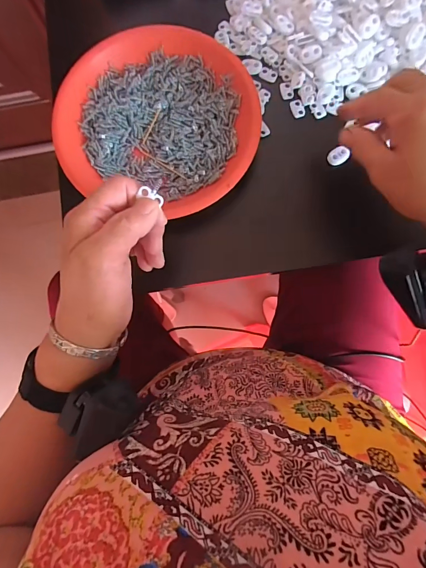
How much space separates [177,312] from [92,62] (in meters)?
0.790

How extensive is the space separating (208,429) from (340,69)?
356 millimetres

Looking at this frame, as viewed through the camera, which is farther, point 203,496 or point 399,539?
point 203,496

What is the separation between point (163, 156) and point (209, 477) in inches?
11.04

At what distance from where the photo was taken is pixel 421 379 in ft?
1.981

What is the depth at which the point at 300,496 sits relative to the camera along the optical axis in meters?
0.176

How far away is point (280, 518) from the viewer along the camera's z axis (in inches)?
6.60

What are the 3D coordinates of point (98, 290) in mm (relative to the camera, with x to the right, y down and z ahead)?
(-72, 4, 210)

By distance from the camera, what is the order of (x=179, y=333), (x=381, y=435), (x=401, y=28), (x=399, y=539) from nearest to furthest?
(x=399, y=539) → (x=381, y=435) → (x=401, y=28) → (x=179, y=333)

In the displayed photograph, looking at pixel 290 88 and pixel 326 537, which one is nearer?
pixel 326 537

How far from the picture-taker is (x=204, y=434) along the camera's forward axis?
219 mm

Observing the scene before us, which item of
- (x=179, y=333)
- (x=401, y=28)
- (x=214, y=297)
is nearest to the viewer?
(x=401, y=28)

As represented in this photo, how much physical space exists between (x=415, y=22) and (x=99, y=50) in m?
0.305

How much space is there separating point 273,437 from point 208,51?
0.353 m

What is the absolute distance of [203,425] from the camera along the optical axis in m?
0.229

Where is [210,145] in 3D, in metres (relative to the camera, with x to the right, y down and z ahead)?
(-0.002, -0.136, 0.328)

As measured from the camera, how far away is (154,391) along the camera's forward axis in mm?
334

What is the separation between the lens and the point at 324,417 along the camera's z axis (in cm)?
21.2

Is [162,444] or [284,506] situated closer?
[284,506]

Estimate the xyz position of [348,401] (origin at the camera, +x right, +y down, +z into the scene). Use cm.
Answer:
(9.4, 8.2, 23.1)

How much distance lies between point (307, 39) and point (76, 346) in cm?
36.3

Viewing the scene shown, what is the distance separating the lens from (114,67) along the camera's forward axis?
338mm

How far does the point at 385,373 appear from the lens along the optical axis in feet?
1.333
